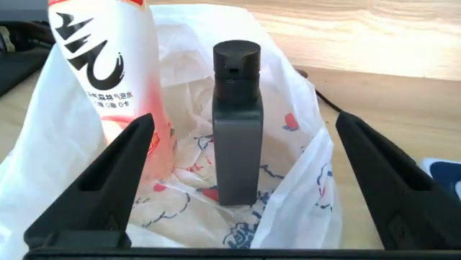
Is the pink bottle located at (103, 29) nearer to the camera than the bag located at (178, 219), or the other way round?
The pink bottle.
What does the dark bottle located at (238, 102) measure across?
3.1 centimeters.
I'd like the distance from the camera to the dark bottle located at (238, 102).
14.6 centimeters.
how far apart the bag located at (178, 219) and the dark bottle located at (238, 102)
13.1 centimeters.
